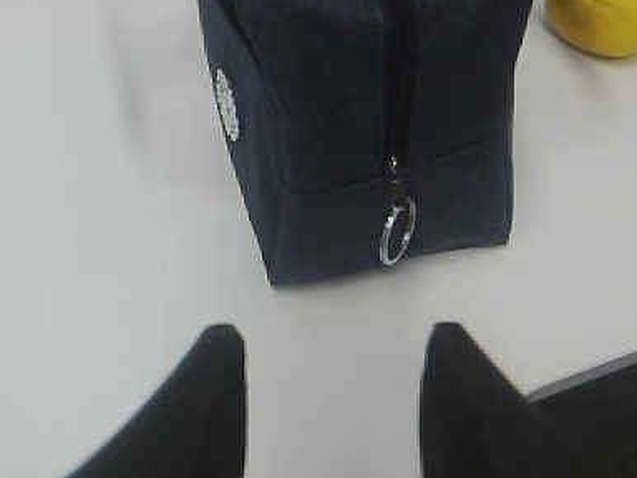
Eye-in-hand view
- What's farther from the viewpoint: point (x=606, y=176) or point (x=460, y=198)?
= point (x=606, y=176)
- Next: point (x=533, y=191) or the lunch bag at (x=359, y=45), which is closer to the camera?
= lunch bag at (x=359, y=45)
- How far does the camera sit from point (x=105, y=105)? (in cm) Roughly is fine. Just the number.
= 42
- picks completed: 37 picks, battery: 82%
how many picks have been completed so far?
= 37 picks have been completed.
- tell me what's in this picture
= a dark navy fabric bag with a zipper sits on a white surface in front of two black gripper fingers, with part of something yellow in the top right corner.
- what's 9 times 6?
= it's 54
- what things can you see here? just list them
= dark zippered bag, yellow object, white surface, gripper fingers
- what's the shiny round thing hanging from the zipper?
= it's a metal ring used as a zipper pull.
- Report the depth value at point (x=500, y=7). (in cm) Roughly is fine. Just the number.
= 26
